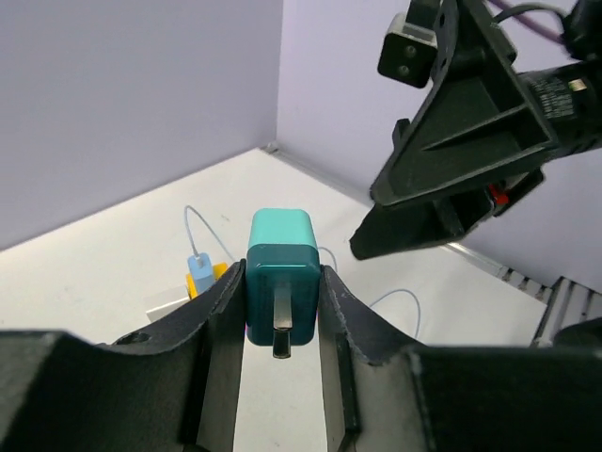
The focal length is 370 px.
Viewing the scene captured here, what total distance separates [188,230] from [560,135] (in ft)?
1.898

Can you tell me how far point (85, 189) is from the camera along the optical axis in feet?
2.081

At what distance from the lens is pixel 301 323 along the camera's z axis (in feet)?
0.285

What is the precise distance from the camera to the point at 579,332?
1.303ft

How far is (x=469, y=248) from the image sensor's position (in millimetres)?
739

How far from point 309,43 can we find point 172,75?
0.305m

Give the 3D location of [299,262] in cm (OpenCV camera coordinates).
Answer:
(0.0, 1.2, 12.8)

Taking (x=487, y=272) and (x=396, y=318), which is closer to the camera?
(x=396, y=318)

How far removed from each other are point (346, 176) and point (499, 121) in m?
0.721

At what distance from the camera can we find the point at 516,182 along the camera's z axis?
0.198 metres

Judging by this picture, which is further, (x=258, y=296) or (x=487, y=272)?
(x=487, y=272)

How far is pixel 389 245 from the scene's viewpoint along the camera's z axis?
24.1 cm

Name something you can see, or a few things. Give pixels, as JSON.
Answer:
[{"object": "metal prong", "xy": [283, 330]}]

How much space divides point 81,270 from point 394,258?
51.7 centimetres

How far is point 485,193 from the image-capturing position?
216 millimetres

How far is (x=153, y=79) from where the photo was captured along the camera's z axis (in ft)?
2.082

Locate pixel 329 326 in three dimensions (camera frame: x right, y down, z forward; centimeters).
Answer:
(0.7, 2.3, 8.5)
